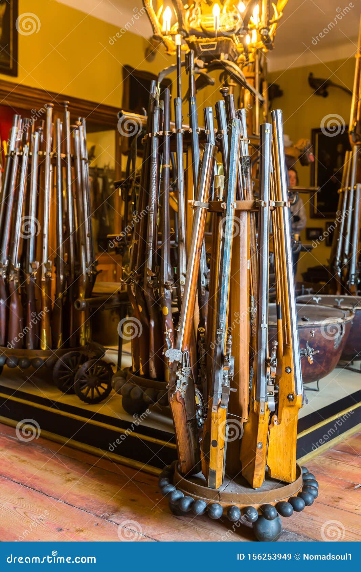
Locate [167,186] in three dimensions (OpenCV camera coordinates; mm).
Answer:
(-54, -429, 2301)

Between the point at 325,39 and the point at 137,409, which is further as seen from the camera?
the point at 325,39

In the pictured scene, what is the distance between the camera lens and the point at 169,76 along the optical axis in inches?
287

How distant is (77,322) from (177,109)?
1.27 metres

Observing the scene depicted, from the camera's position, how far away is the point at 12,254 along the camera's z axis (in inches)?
114

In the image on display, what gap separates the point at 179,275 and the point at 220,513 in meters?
1.00

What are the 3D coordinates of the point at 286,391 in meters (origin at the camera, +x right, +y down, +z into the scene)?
(0.34, 0.34, 1.70)

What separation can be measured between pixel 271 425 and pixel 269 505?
0.80 feet

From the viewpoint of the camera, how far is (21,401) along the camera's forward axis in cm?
271

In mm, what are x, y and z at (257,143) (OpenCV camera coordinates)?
(461, -852, 3182)

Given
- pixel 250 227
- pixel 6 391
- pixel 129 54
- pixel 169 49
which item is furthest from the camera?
pixel 129 54

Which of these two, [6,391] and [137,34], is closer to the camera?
[6,391]

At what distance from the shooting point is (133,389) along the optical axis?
2.35 m

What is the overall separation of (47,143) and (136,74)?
412 centimetres

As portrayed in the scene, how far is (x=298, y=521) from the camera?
1797 mm

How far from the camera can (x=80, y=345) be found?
2.94 metres

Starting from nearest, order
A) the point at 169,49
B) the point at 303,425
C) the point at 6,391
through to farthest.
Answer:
the point at 303,425 → the point at 6,391 → the point at 169,49

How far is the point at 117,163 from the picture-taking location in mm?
6414

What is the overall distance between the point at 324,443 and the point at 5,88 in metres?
4.31

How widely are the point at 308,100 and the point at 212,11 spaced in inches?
215

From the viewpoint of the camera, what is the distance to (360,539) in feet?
5.51

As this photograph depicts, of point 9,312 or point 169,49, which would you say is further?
point 169,49

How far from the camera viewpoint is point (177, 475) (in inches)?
68.0
